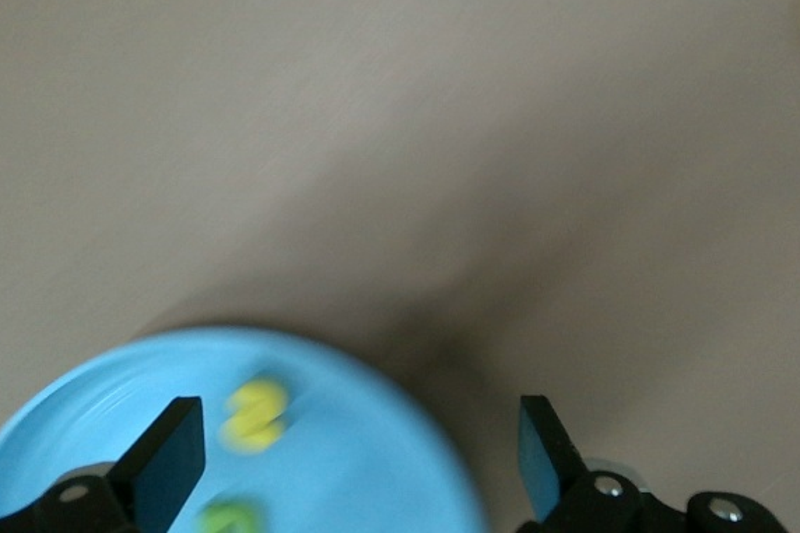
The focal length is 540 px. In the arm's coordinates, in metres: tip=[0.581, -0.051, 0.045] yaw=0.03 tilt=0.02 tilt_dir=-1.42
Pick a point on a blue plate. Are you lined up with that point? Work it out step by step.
Blue plate: at (360, 462)
Spot straight below the gripper: (371, 343)
Gap right in the picture ≈ -0.005 m
Gap up in the picture ≈ -0.047 m
Picture right, in the arm's axes = (cos(yaw), sin(yaw)) = (cos(0.03), sin(0.03)) = (1.000, 0.030)
Picture up, in the arm's axes = (-sin(yaw), cos(yaw)) = (-0.030, 1.000)
Move = gap right × picture right + gap up × picture up = -0.005 × (1.000, 0.030) + (-0.047) × (-0.030, 1.000) = (-0.004, -0.047) m
New position = tip + move = (0.581, -0.051) + (-0.004, -0.047) = (0.577, -0.098) m
Distance to move = √((-0.004)² + (-0.047)²) = 0.047 m
Lined up (within 0.02 m)? 0.047 ≥ 0.02, so no
